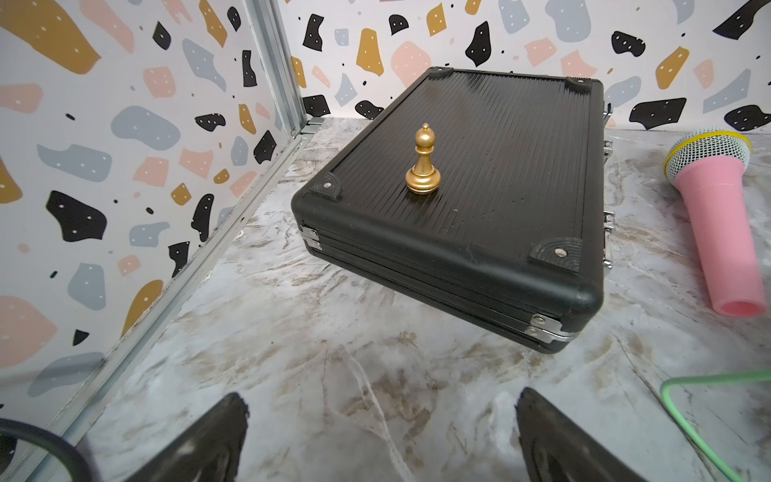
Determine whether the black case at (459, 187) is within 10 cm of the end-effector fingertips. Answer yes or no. no
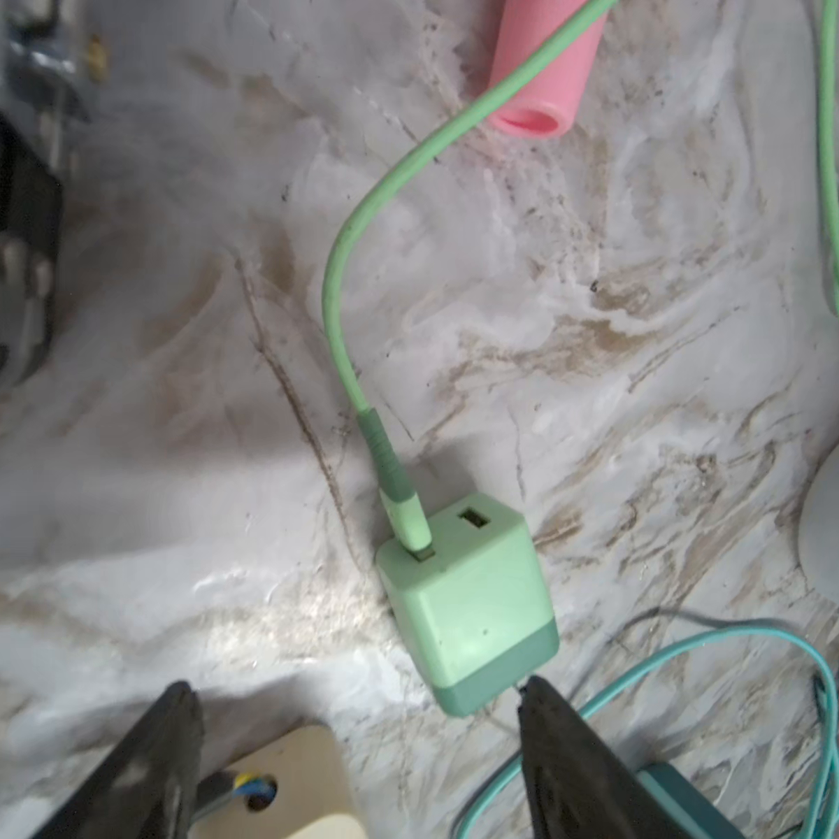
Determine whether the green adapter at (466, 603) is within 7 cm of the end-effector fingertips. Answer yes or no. yes
